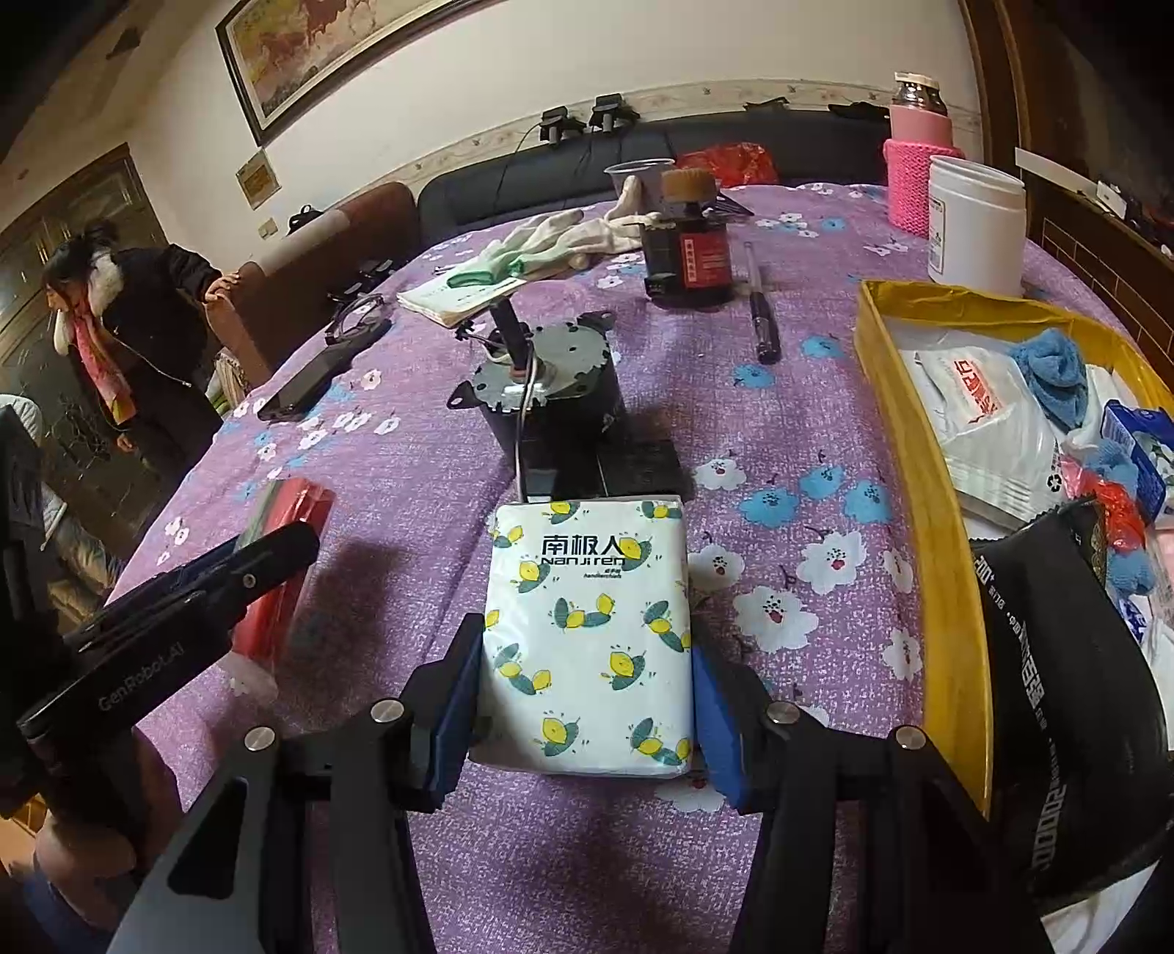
Operator: Locate the tissue pack in 3D relative to the camera. Output x, y, z in mm, where the axes are x forward, y left, z up.
Robot: (104, -3, -31)
